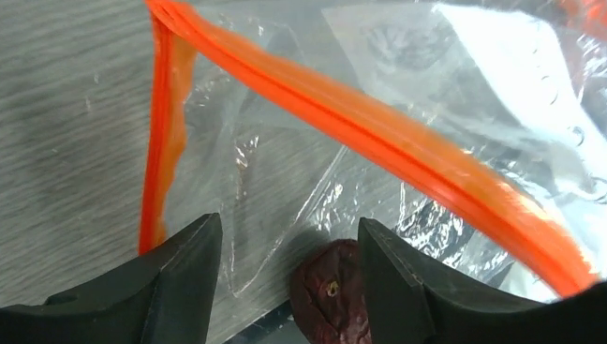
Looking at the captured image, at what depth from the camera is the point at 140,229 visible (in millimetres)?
161

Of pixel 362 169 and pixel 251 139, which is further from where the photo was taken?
pixel 362 169

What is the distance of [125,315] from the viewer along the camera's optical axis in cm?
6.7

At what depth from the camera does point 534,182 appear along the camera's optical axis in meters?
0.28

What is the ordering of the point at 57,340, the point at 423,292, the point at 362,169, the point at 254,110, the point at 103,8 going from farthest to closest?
the point at 362,169 > the point at 254,110 > the point at 103,8 > the point at 423,292 > the point at 57,340

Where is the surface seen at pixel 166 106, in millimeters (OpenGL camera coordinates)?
(-55, 26, -161)

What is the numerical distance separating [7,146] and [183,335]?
0.10 m

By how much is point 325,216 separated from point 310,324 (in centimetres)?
5.2

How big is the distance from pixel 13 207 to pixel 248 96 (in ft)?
0.33

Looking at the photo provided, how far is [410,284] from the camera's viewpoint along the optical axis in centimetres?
8.7

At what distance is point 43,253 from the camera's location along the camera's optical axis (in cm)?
14.5

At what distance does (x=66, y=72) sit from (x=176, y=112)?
0.04m

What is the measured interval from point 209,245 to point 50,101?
0.259ft

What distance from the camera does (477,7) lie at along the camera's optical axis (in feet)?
0.83

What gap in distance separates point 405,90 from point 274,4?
8.4 centimetres

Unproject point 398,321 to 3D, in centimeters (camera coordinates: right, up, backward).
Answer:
(2.3, -3.5, -9.6)

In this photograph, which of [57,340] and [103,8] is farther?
[103,8]

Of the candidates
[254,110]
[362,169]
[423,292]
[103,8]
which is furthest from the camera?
[362,169]

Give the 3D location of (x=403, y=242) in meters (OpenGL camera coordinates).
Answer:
(0.029, -0.020, -0.118)

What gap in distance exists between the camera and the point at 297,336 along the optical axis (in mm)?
201

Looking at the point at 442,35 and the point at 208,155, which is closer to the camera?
the point at 208,155

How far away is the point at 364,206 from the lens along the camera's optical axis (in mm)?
217

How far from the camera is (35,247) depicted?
14.3cm
